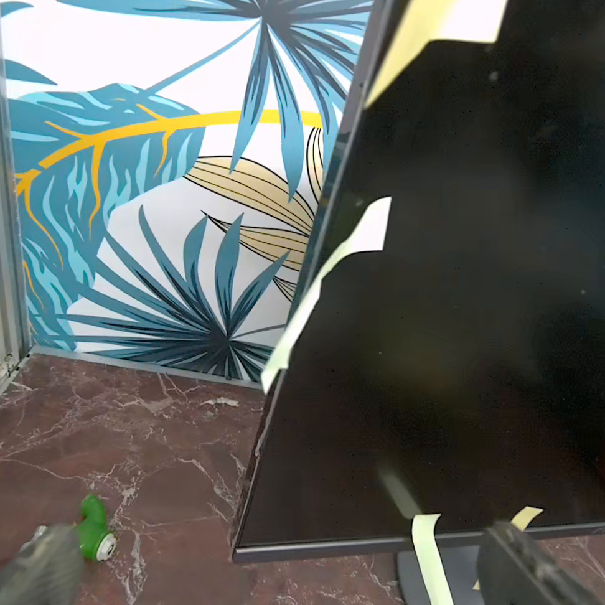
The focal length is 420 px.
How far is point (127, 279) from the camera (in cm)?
60.4
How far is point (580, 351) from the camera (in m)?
0.206
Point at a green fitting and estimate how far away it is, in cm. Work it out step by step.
Pixel: (94, 536)
Edges: (83, 499), (103, 560)
Size in the image = sqrt((103 - 83)**2 + (560 - 499)**2) = 64 px
Physical size ~ 6.1 cm
Depth = focal length * physical size / size in the image = 420 * 6.1 / 64 = 40.0 cm
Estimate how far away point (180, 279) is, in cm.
60.6
